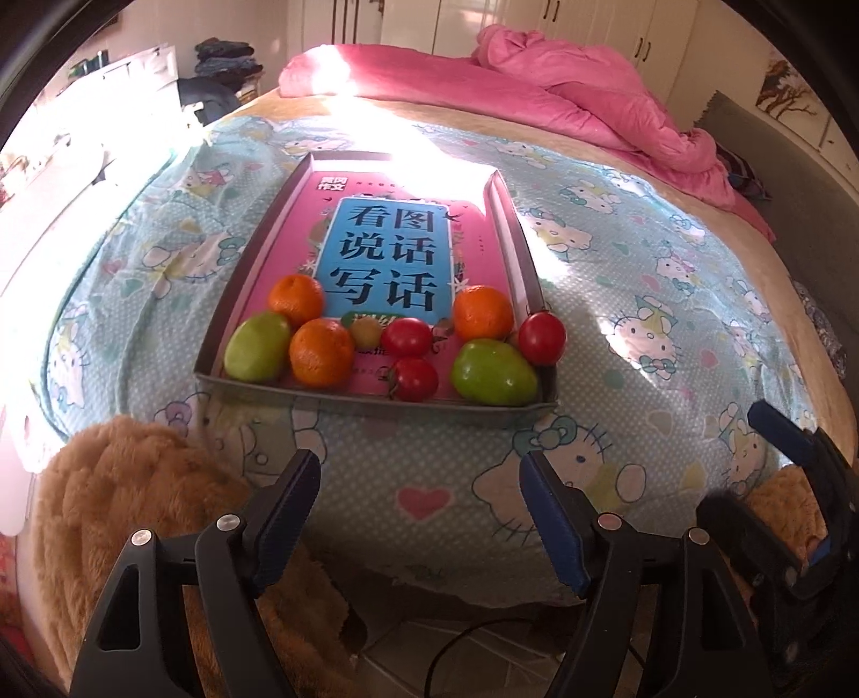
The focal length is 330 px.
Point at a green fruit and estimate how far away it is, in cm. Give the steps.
Pixel: (490, 374)
Endpoints: (454, 363), (539, 384)
Size in pixels = √((539 - 454)² + (384 - 363)²) = 88 px
Actual size ≈ 5.1 cm
Distance from the camera = focal length × actual size / size in pixels = 330 × 5.1 / 88 = 19.1 cm
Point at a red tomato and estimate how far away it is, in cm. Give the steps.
Pixel: (541, 342)
Endpoints: (541, 311), (541, 365)
Size in pixels = 365 - 311 = 54 px
Actual size ≈ 3.2 cm
Distance from the camera = focal length × actual size / size in pixels = 330 × 3.2 / 54 = 19.6 cm
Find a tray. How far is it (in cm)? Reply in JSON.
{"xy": [451, 228], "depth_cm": 30.1}
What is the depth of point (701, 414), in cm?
22.8
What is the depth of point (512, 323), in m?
0.212
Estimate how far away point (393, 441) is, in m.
0.198
